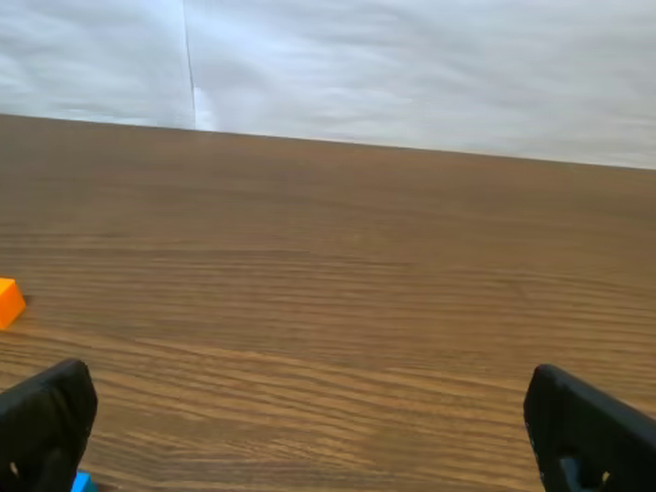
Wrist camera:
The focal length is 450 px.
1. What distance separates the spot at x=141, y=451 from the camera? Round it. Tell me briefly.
Depth: 9 inches.
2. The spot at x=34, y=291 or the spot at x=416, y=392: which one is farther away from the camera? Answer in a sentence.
I'd go with the spot at x=34, y=291.
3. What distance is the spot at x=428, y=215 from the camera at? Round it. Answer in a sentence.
I'd estimate 19 inches.
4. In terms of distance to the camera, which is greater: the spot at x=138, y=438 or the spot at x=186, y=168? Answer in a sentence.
I'd go with the spot at x=186, y=168.
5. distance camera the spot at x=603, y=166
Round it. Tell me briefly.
Estimated at 24 inches.
